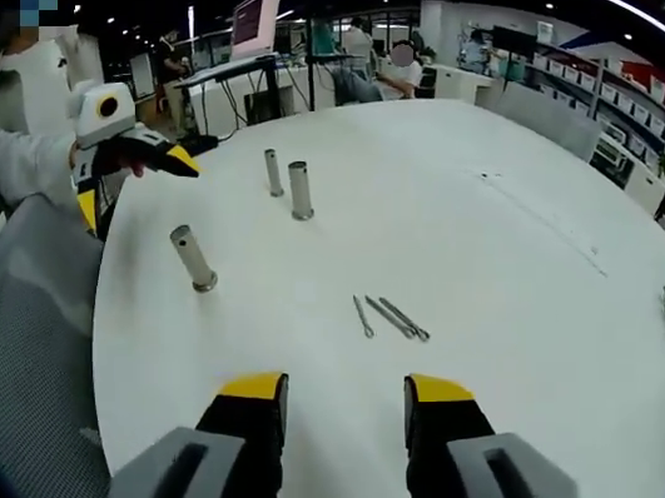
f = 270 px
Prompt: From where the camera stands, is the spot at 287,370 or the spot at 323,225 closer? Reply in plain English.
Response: The spot at 287,370, by the look of it.

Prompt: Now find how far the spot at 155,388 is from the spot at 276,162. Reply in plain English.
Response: 28 centimeters or so.

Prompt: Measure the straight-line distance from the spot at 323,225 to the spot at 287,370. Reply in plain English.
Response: Around 16 centimeters, point to point.

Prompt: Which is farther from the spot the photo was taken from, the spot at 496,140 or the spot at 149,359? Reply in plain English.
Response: Looks like the spot at 496,140.

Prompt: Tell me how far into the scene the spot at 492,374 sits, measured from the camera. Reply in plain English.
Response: About 16 centimeters from the camera.

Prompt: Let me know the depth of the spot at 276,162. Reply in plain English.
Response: The spot at 276,162 sits about 31 centimeters away.

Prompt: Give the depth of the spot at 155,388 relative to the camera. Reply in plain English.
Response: 16 centimeters or so.

